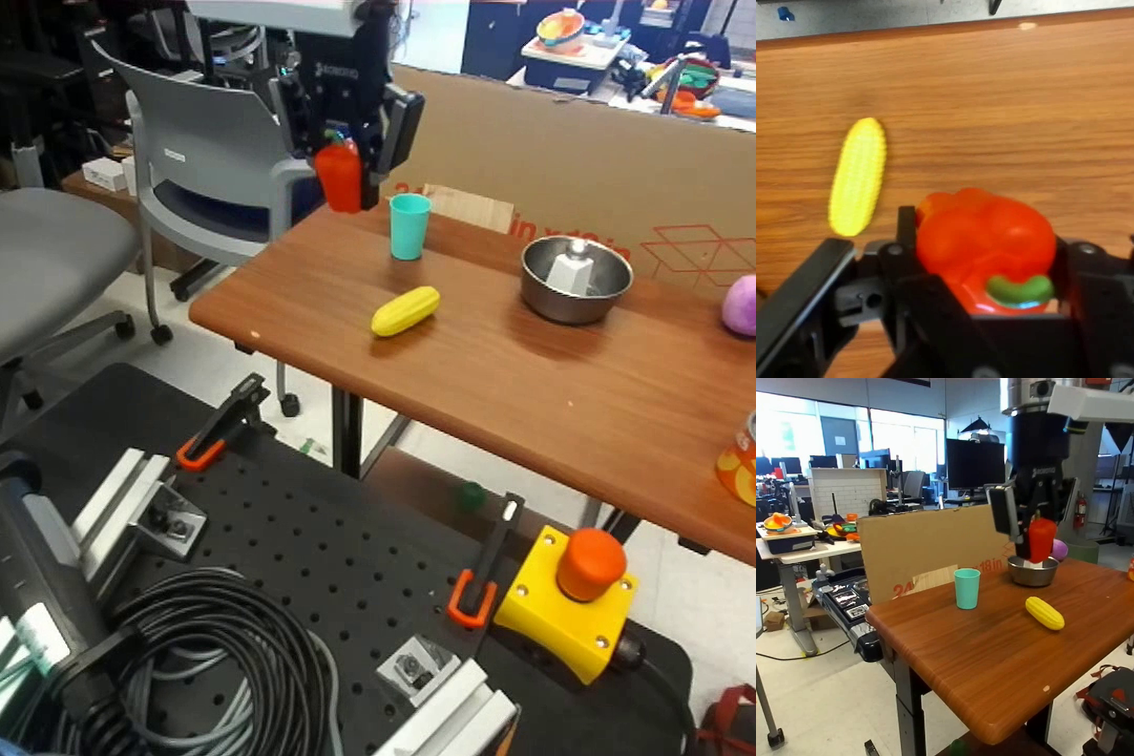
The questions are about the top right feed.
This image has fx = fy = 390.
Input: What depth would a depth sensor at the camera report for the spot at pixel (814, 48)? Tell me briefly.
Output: Approximately 10.3 inches.
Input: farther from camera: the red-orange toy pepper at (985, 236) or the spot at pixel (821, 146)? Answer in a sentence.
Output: My answer is the spot at pixel (821, 146).
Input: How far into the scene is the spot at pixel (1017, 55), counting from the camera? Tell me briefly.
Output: Looks like 11.0 inches.
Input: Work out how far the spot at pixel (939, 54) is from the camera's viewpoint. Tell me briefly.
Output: Maybe 10.8 inches.
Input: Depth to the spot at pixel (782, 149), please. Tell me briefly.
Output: Estimated at 11.1 inches.
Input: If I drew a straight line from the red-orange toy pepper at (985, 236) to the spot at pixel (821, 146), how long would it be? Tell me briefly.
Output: About 7.7 inches.
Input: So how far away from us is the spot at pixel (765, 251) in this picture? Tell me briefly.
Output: Approximately 12.3 inches.
